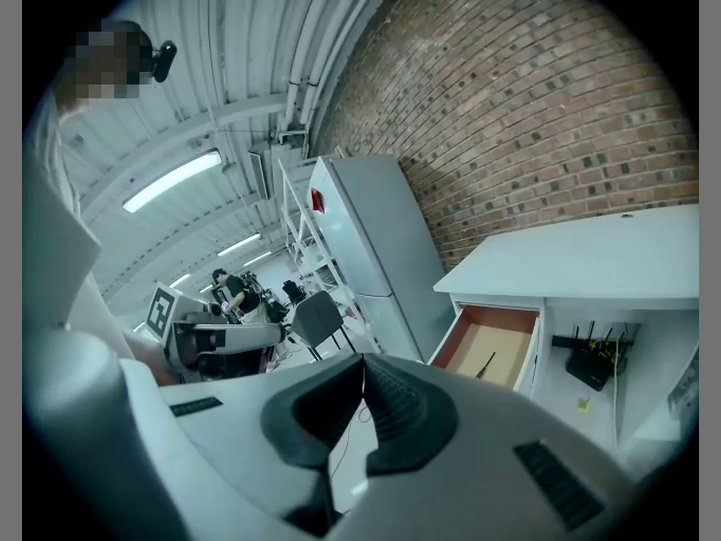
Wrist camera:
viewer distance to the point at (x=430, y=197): 101.8 centimeters
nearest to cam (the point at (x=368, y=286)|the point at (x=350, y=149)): the point at (x=368, y=286)
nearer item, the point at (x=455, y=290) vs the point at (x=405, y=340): the point at (x=455, y=290)
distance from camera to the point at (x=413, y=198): 103.9 centimeters
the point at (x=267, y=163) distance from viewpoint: 191.3 centimeters
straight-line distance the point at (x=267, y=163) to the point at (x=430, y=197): 237.0 centimeters
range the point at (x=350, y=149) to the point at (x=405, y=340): 179.7 centimeters
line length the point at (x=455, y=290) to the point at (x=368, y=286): 60.2 centimeters
